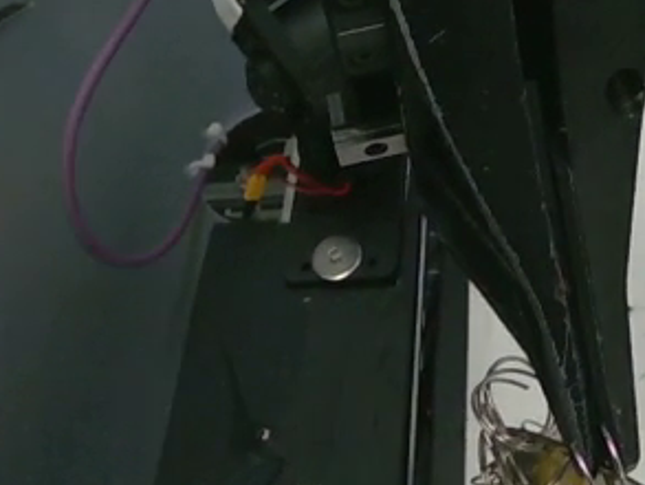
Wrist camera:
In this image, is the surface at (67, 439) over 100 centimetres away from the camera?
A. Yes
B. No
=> B
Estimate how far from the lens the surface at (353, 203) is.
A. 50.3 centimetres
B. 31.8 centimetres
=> A
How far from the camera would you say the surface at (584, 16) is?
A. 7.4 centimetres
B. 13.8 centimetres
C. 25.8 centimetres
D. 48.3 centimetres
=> B
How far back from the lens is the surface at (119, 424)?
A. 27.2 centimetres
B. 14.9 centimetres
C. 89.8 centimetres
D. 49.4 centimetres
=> D
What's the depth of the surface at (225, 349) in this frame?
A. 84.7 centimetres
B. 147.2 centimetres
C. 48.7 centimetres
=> C
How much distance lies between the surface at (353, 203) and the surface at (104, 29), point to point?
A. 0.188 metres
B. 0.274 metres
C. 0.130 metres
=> B
